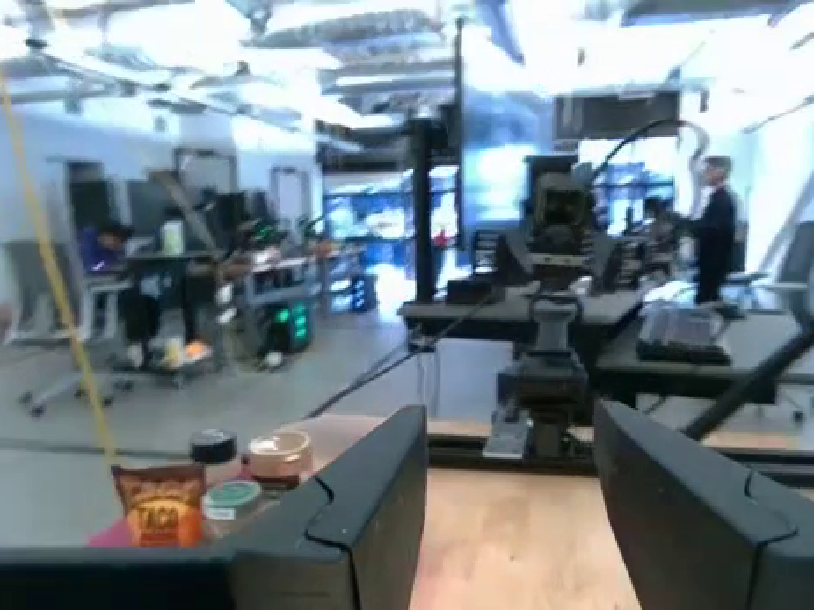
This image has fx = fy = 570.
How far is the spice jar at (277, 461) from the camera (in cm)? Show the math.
Physical size ≈ 5.7 cm
Edge pixels: (248, 461), (312, 461)
Size in pixels = 312 − 248 = 64 px
Depth = focal length × physical size / size in pixels = 570 × 5.7 / 64 = 50.8 cm
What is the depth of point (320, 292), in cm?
560.1
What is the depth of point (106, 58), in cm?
485.7
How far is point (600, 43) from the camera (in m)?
4.669
